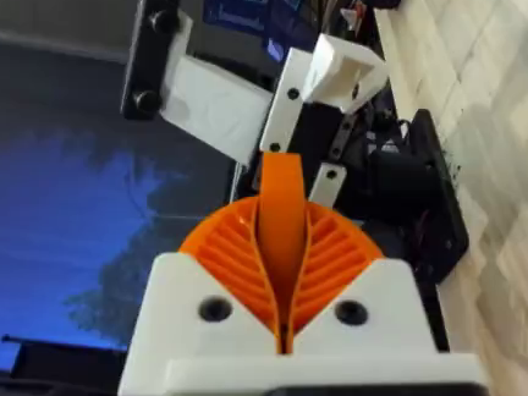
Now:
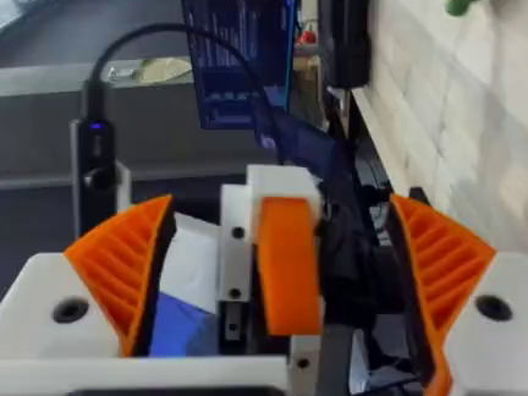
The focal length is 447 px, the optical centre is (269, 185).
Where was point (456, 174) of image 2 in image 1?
[471, 99]
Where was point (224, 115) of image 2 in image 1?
[228, 13]
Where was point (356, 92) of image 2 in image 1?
[379, 15]
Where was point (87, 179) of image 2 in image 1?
[152, 20]
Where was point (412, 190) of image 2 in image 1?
[420, 111]
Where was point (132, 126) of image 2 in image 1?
[124, 3]
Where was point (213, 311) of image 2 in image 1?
[245, 162]
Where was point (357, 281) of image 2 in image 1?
[362, 173]
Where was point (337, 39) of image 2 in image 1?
out of view
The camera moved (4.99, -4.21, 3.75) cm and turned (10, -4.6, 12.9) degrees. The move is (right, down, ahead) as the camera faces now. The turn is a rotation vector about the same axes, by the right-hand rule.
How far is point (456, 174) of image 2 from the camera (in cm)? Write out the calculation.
Same point in image 1: (471, 99)
Lens distortion: small
With the camera's turn undone = (471, 99) rotated by (-10, 4.6, -12.9) degrees = (493, 129)
Parallax in y = 129 - 174 = -45 px
Pixels from centre = 129 - 185 = -56 px
Depth = (focal length * move down - pixels from centre * move ahead) / parallax = (447 * (-4.21) - (-56) * 3.75) / (-45) = (-1881.87 - (-210)) / (-45) = -1671.87 / (-45) = 37.2 cm
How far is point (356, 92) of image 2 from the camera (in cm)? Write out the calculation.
Same point in image 1: (379, 15)
Lens distortion: small
With the camera's turn undone = (379, 15) rotated by (-10, 4.6, -12.9) degrees = (379, 74)
Parallax in x = 379 - 356 = 23 px
Pixels from centre = 379 - 269 = 110 px
Depth = (focal length * move right - pixels from centre * move ahead) / parallax = (447 * 4.99 - 110 * 3.75) / 23 = (2230.53 - 412.5) / 23 = 1818.03 / 23 = 79.0 cm
